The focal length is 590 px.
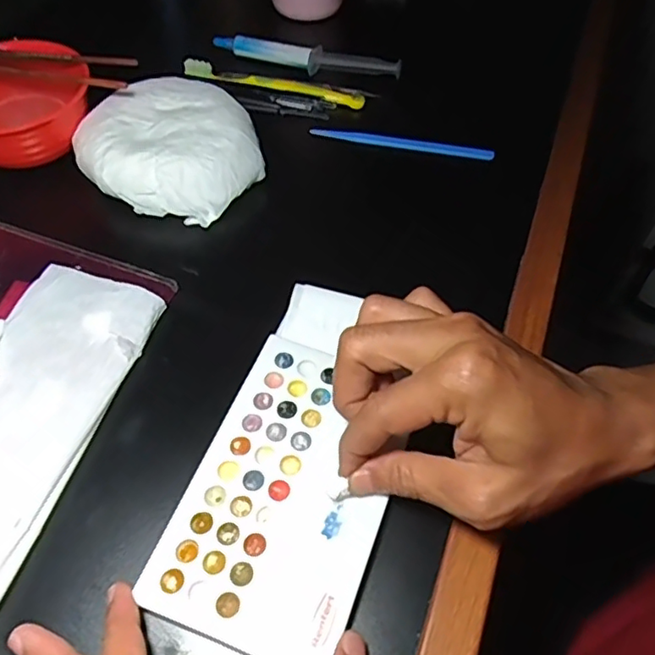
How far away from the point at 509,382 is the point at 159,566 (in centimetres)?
17.4

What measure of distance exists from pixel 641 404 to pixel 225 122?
0.316m

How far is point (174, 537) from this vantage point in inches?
10.76

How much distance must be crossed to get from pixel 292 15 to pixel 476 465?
481 millimetres

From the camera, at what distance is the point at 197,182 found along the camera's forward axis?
0.392m

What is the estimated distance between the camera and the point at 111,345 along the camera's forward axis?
1.086 feet

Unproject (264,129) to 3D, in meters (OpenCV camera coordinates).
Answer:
(-0.050, -0.159, 0.471)

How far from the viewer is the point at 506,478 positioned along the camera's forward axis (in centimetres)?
24.1

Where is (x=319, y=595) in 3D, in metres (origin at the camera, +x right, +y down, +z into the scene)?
(-0.004, 0.118, 0.260)

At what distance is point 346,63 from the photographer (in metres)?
0.500

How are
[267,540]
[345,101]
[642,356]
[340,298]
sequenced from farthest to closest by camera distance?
[642,356] → [345,101] → [340,298] → [267,540]

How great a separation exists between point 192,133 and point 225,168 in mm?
37

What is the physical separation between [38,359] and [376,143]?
0.935ft

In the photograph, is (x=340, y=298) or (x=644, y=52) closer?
(x=340, y=298)

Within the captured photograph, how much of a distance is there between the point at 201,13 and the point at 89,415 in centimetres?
49.4

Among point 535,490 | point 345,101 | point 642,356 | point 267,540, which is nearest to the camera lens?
point 535,490

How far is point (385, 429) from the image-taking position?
0.831 ft

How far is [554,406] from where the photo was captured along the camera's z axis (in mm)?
241

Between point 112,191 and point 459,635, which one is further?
point 112,191

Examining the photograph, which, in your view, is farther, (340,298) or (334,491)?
(340,298)

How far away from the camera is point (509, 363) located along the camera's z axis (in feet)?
0.794

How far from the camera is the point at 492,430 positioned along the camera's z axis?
0.768 ft

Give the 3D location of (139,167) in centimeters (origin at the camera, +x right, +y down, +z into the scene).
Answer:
(-12.4, -10.5, 38.8)
